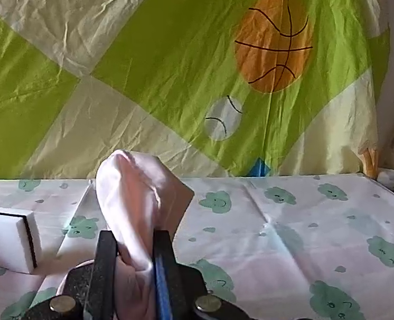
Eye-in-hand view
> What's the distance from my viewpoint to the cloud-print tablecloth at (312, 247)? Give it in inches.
~13 inches.
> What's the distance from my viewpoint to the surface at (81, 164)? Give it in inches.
~20 inches.
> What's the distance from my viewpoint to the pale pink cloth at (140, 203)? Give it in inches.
~5 inches.
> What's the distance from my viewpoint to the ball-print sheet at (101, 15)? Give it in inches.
~16 inches.
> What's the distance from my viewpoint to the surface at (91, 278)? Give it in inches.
~3 inches.
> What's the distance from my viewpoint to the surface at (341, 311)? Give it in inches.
~9 inches.
